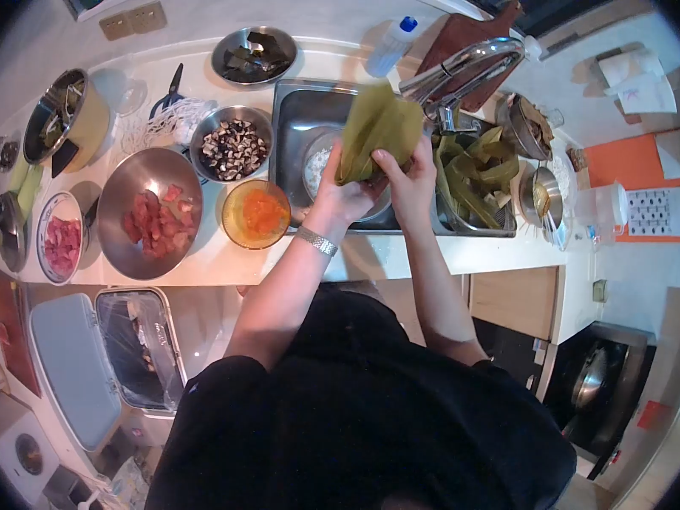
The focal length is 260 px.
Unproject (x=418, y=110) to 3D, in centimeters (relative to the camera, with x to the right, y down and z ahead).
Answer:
(8.8, -16.3, 25.1)

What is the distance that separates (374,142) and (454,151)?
0.568 metres

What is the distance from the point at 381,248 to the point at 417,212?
247mm

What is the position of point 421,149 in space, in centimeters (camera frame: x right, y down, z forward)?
(10.4, -13.5, 30.3)

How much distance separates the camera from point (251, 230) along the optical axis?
489 millimetres

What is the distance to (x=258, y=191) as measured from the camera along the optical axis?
483 mm

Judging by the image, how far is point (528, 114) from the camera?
1.792ft

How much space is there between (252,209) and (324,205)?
20.1cm

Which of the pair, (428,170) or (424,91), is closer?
(428,170)

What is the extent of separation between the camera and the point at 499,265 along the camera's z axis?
0.708 meters

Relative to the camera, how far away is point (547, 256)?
0.767 m

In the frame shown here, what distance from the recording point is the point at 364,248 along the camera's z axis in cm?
56.4

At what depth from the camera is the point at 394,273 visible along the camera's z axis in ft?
1.922

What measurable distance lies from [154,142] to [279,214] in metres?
0.353

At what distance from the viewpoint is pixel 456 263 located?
0.652 metres

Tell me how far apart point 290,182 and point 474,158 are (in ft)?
2.030

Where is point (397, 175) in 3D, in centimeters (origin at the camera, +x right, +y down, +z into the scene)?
(7.3, -10.2, 31.5)

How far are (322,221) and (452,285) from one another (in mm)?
212

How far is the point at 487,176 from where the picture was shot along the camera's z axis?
71.1 cm
